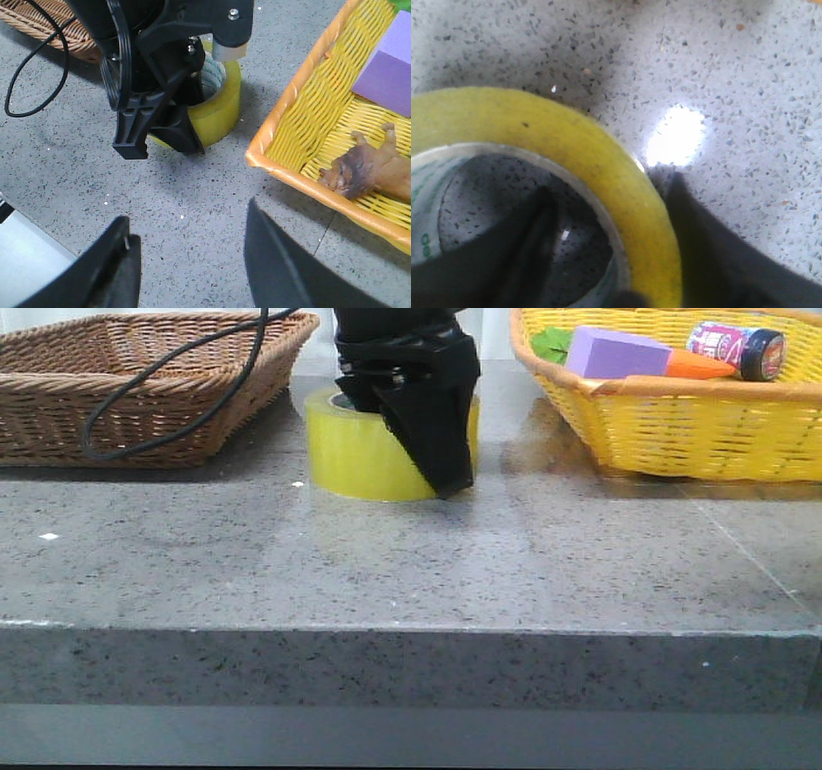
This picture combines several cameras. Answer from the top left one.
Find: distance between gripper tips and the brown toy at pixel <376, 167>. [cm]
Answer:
roughly 22.7 cm
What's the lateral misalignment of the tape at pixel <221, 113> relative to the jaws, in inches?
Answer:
1.2 in right
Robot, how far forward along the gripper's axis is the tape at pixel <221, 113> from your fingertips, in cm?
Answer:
roughly 22.4 cm
